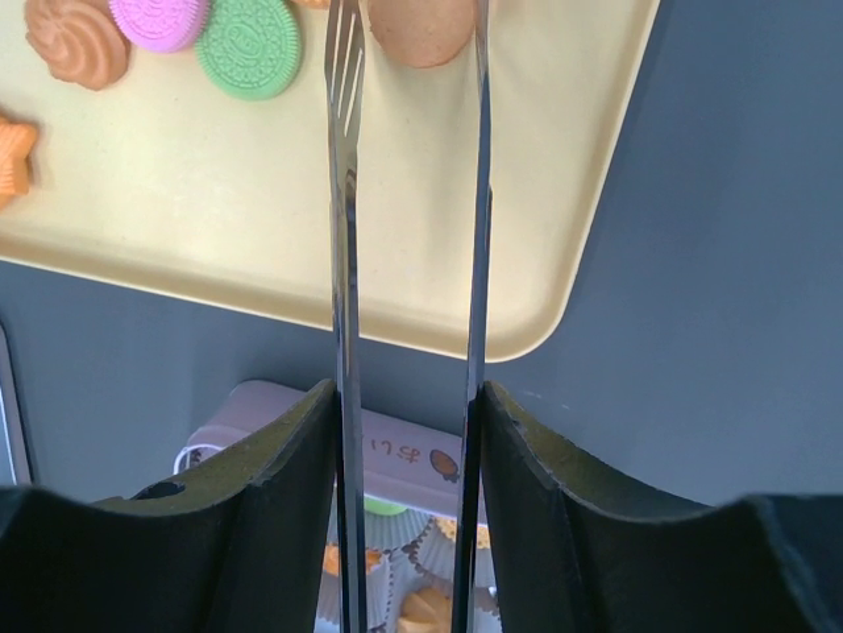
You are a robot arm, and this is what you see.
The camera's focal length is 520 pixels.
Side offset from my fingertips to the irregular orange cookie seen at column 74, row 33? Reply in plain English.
From here, 13 cm left.
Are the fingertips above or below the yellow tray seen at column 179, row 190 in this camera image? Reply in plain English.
The fingertips appear below the yellow tray seen at column 179, row 190 in the camera image.
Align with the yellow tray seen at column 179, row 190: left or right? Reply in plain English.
Left.
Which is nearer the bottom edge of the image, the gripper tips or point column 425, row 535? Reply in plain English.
Point column 425, row 535 is closer to the bottom edge than the gripper tips.
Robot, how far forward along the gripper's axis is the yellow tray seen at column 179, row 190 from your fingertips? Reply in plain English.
Roughly 12 cm ahead of the tips.
